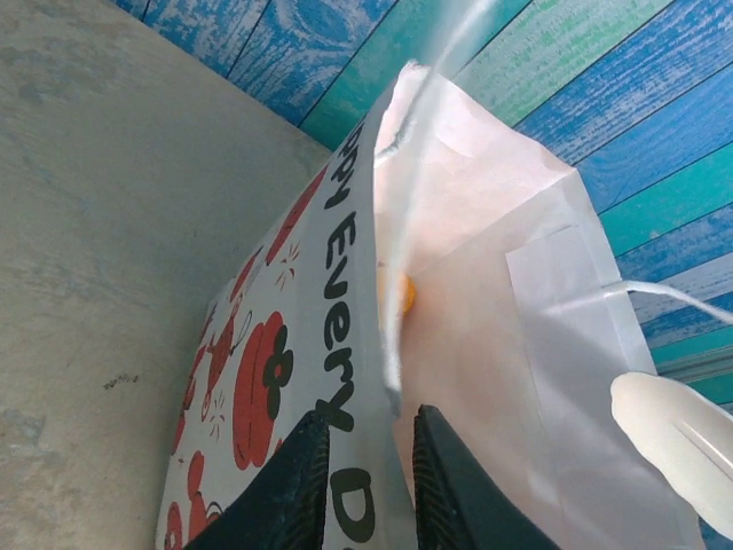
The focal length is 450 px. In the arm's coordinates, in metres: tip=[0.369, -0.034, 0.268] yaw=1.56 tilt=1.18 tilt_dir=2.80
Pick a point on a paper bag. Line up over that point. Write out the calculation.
Paper bag: at (518, 344)
Where the gripper would land: (110, 522)
Offset right in the picture ≈ 0.129 m
Offset up in the picture ≈ 0.073 m
Picture right, in the arm's axes = (cos(yaw), sin(yaw)) = (cos(1.56), sin(1.56)) = (0.011, 1.000)
Picture up, in the arm's axes = (-sin(yaw), cos(yaw)) = (-1.000, 0.011)
Move = offset right · picture right + offset up · picture up = 0.129 · (0.011, 1.000) + 0.073 · (-1.000, 0.011) = (-0.072, 0.130) m
New position = tip + move = (0.369, -0.034) + (-0.072, 0.130) = (0.297, 0.096) m
Length of the move = √((-0.072)² + 0.130²) = 0.149 m
Lined up to begin with (within 0.02 m)? 0.149 ≥ 0.02, so no
